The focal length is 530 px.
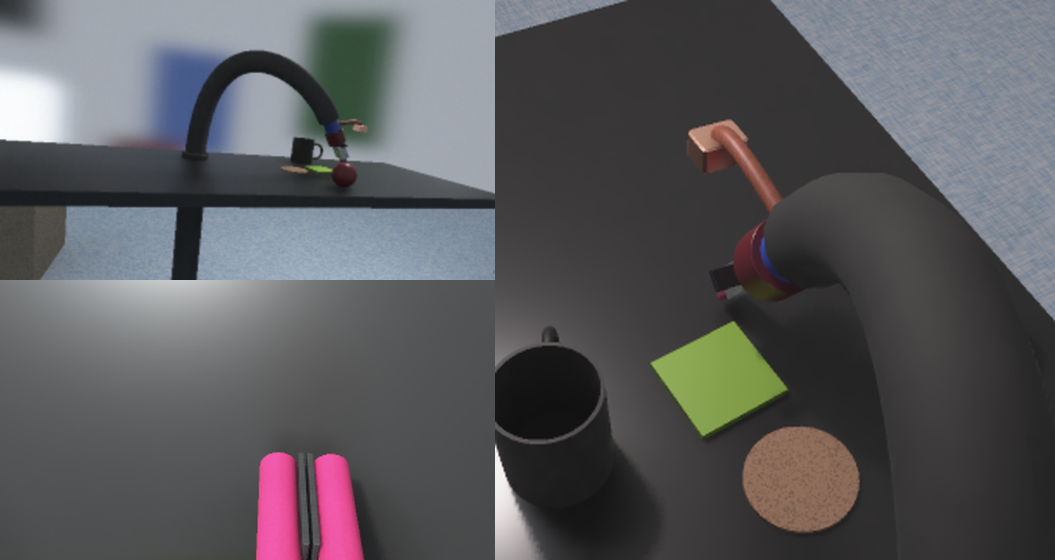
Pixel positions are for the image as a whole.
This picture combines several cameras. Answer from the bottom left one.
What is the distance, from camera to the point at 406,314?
140 millimetres

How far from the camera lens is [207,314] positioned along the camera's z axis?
14.6 cm

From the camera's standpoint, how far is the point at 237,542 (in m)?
0.150

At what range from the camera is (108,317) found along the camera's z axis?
14.9 cm

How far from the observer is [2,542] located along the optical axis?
0.158m

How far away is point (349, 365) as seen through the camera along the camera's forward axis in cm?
14.2

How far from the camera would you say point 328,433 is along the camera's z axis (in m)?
0.144
